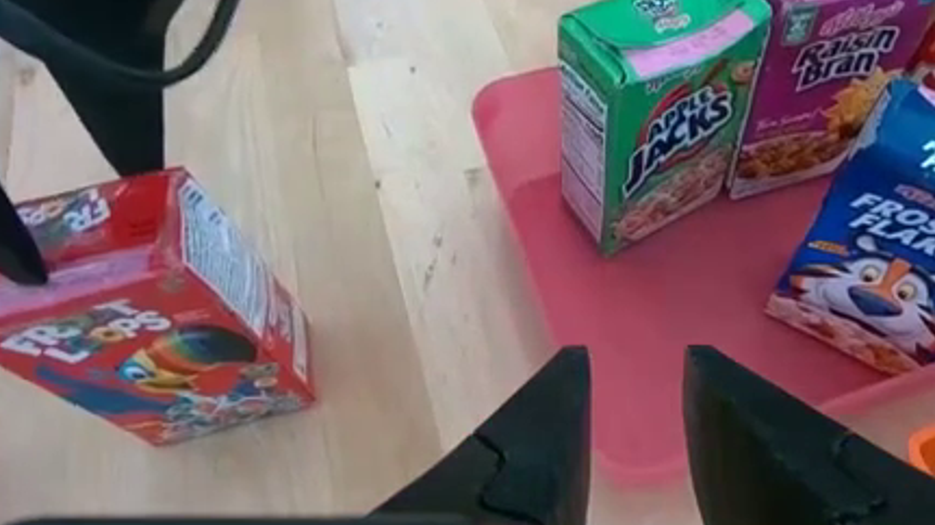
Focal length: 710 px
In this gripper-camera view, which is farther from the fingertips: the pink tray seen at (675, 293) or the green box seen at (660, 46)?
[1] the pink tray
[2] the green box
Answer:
1
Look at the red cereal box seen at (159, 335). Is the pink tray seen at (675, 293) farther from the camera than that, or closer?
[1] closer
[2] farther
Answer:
2
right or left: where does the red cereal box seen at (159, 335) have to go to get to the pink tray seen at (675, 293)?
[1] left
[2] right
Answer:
2
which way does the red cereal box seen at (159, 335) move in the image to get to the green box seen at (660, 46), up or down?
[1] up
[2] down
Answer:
1
